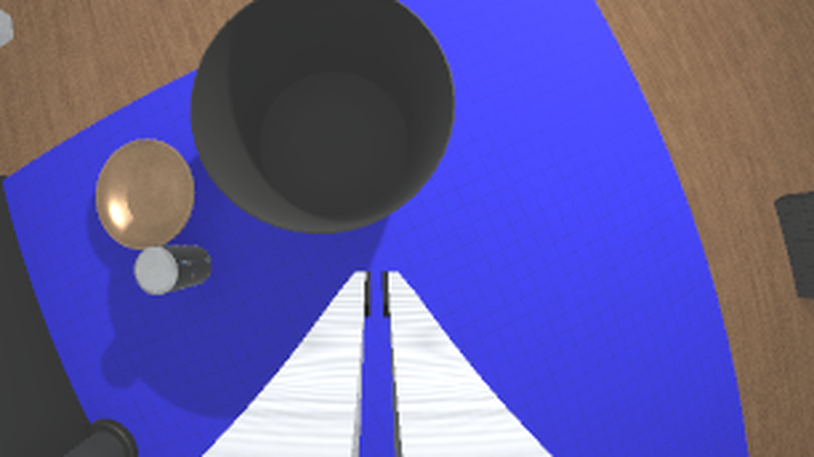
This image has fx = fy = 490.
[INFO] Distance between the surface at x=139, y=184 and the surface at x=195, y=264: 16.5 cm
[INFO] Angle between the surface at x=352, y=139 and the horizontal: 0 deg
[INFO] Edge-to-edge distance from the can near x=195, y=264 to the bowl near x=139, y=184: 1.3 cm
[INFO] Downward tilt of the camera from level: 84 deg
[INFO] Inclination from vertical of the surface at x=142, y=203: 89 deg
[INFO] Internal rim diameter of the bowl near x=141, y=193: 14.1 cm
